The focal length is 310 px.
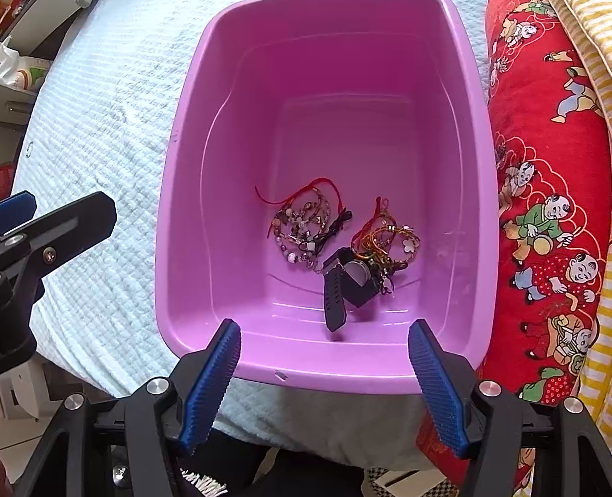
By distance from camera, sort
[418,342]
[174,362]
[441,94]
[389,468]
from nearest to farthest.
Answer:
[418,342], [441,94], [389,468], [174,362]

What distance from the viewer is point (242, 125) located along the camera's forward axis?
0.337 meters

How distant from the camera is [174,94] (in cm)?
47.5

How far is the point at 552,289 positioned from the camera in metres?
0.154

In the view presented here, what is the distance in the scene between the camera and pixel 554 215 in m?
0.160

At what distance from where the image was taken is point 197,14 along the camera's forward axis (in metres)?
0.491

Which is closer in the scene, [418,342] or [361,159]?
[418,342]

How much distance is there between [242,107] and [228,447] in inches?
18.73

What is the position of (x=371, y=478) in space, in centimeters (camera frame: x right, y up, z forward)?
(14.7, -54.7, 56.7)

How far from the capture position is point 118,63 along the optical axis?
1.772 feet

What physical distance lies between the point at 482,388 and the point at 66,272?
0.728m

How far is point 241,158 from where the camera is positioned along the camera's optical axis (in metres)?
0.340

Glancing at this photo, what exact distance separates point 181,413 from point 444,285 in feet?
0.797

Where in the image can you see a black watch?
[348, 284]

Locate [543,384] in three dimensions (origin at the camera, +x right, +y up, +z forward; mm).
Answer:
(156, -90, 143)

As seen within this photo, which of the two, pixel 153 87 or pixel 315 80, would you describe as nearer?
pixel 315 80

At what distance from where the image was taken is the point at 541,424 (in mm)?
58

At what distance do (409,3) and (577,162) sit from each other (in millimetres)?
213
